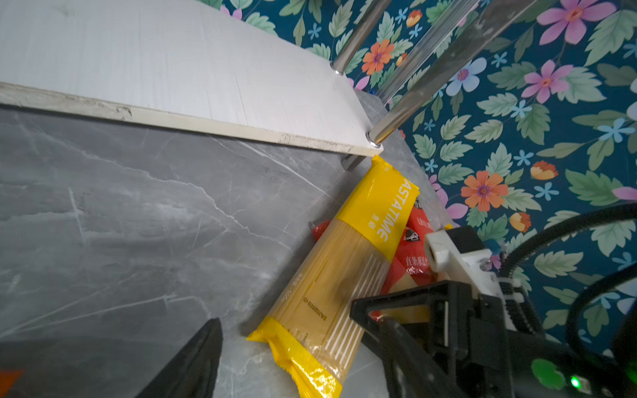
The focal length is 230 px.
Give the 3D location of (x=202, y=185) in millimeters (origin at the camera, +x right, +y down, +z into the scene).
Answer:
(-127, -14, 237)

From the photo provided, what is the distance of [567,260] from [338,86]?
537 mm

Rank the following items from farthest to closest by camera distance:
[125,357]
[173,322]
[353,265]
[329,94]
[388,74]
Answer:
1. [388,74]
2. [329,94]
3. [353,265]
4. [173,322]
5. [125,357]

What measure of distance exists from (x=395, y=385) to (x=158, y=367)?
16.4cm

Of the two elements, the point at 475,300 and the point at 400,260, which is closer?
the point at 475,300

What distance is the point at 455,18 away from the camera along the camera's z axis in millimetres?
573

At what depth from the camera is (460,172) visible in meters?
0.593

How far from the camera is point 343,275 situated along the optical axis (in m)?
0.241

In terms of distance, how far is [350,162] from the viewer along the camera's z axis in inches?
15.49

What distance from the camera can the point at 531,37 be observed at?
0.489m

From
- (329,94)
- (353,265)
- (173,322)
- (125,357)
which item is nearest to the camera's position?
(125,357)

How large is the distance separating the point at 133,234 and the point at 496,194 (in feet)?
2.191

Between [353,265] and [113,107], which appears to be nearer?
[113,107]

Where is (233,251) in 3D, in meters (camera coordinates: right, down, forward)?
(-0.087, 0.050, 0.223)

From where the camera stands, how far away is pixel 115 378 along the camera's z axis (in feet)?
0.451

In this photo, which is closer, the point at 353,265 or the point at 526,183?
the point at 353,265

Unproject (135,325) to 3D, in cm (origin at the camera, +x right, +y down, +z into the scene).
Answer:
(-13.5, 8.7, 15.5)

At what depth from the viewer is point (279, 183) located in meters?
0.301

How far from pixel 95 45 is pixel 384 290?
13.88 inches

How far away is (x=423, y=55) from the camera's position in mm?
631

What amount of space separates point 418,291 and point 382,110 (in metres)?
0.564

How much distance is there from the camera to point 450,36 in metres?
0.596
